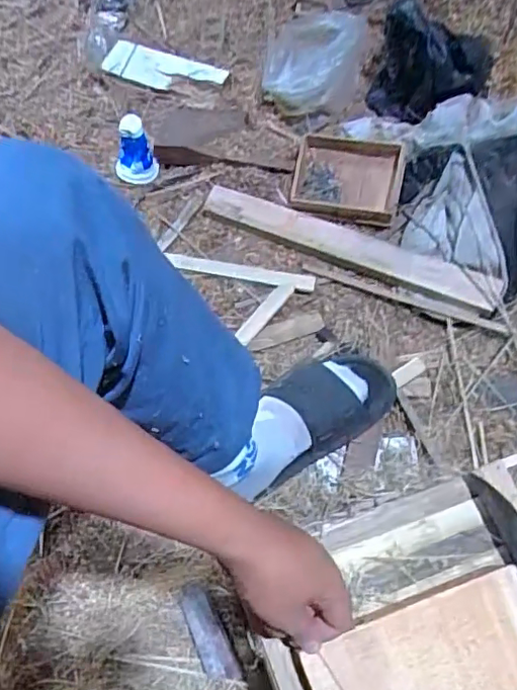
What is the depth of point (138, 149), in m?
0.88
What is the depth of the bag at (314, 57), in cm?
93.5
